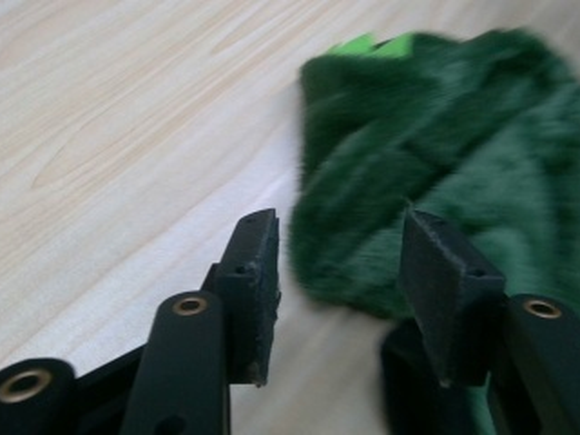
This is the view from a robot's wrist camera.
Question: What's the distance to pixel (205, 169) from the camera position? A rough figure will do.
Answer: It's 6 inches away.

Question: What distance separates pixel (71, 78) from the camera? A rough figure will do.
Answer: The camera is 7 inches from pixel (71, 78).

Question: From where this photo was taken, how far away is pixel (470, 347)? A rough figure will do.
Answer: It's roughly 3 inches from the lens.

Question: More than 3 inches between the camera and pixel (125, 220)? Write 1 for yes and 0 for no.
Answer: 1

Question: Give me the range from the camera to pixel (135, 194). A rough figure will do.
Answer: Its depth is about 6 inches.

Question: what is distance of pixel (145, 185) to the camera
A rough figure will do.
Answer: I'd say 6 inches.

